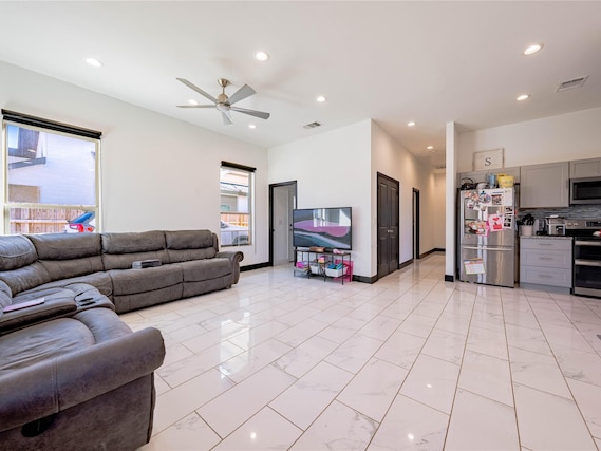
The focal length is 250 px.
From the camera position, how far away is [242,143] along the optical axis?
568cm

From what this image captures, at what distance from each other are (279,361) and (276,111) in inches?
145

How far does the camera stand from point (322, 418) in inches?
55.8

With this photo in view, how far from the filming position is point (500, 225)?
392cm

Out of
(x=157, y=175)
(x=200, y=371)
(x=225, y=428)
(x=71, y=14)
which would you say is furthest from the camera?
(x=157, y=175)

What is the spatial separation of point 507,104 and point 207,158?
5.29m

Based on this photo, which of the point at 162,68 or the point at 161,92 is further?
the point at 161,92

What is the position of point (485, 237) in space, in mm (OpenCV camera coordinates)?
(3184, 202, 4067)

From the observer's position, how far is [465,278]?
4325 mm

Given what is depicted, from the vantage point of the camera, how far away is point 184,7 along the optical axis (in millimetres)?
2196

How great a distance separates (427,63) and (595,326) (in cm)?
338

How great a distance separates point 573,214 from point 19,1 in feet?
24.0

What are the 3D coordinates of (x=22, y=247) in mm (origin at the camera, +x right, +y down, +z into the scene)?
(-2994, 242, 2815)

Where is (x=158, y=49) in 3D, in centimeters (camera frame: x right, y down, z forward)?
(-151, -190, 273)

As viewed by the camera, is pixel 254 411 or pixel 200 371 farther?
pixel 200 371

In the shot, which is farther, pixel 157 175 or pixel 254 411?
pixel 157 175

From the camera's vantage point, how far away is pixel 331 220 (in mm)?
4667

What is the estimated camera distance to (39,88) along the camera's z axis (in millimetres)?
3342

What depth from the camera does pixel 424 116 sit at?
4192 millimetres

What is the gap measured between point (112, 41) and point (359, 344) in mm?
3926

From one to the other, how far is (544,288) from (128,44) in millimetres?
6481

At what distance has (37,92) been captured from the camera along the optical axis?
10.9 feet

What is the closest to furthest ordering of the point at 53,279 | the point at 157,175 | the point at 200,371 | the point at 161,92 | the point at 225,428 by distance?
the point at 225,428 → the point at 200,371 → the point at 53,279 → the point at 161,92 → the point at 157,175
